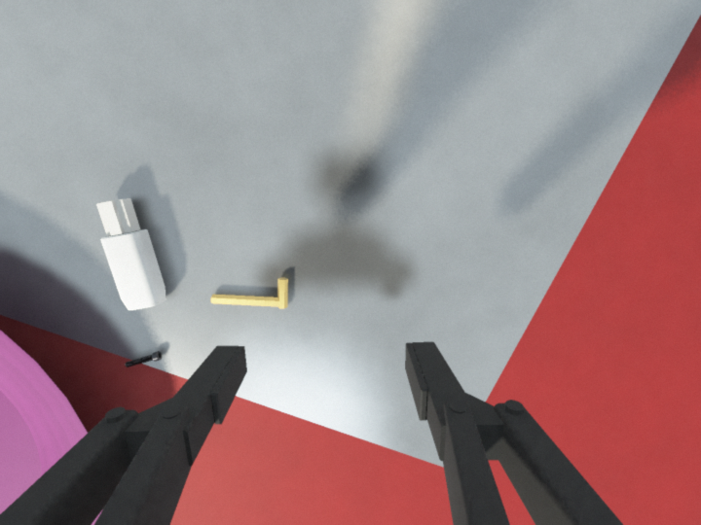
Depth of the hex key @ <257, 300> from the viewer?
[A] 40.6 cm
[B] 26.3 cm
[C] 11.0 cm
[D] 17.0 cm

D

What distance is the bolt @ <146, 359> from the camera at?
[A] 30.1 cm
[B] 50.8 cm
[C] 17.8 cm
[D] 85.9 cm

C

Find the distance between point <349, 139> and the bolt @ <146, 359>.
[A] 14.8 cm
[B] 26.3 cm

A

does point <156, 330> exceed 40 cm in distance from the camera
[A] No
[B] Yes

A

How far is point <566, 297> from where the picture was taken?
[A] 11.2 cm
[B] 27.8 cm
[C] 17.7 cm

C

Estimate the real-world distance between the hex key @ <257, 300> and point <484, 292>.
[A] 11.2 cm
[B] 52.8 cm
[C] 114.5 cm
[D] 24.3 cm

A

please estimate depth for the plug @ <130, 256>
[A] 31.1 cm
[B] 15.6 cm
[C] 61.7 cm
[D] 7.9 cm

B

